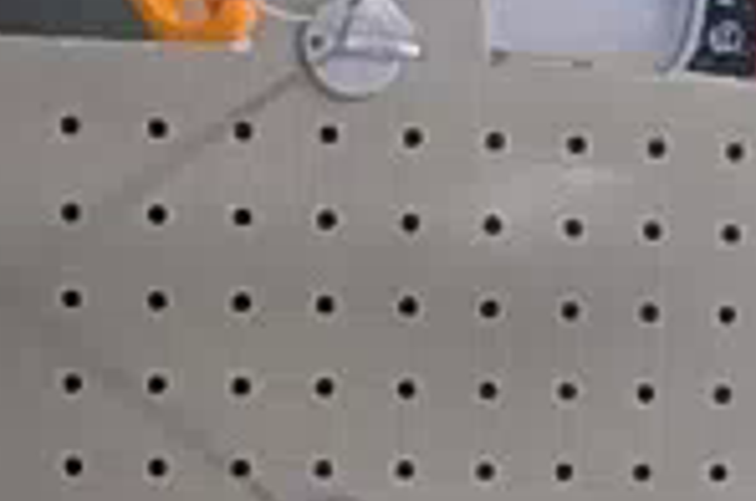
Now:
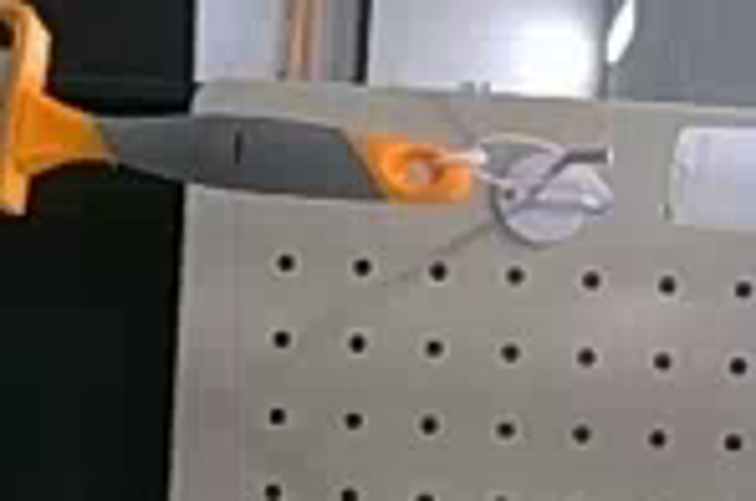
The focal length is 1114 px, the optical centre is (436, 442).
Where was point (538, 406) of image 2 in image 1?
[361, 277]
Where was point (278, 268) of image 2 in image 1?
[62, 131]
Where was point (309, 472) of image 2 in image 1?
[111, 360]
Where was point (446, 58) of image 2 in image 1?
out of view
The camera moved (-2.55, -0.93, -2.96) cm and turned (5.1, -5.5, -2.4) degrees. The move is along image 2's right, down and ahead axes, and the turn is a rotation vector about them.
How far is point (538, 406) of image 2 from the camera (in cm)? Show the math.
Match in image 1: (361, 277)
Lens distortion: small
Without the rotation = (361, 277) rotated by (-5.1, 5.5, 2.4) degrees = (473, 377)
Disparity in x = 473 - 538 = -65 px
Pixels from centre = 473 - 436 = 37 px
Depth = (focal length * move right - pixels from centre * move ahead) / disparity = (1114 * (-2.55) - 37 * (-2.96)) / (-65) = (-2840.7 - (-109.52)) / (-65) = -2731.18 / (-65) = 42.0 cm
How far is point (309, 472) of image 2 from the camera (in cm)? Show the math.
Match in image 1: (111, 360)
Lens distortion: small
Without the rotation = (111, 360) rotated by (-5.1, 5.5, 2.4) degrees = (227, 449)
Disparity in x = 227 - 309 = -82 px
Pixels from centre = 227 - 436 = -209 px
Depth = (focal length * move right - pixels from centre * move ahead) / disparity = (1114 * (-2.55) - (-209) * (-2.96)) / (-82) = (-2840.7 - 618.64) / (-82) = -3459.34 / (-82) = 42.2 cm
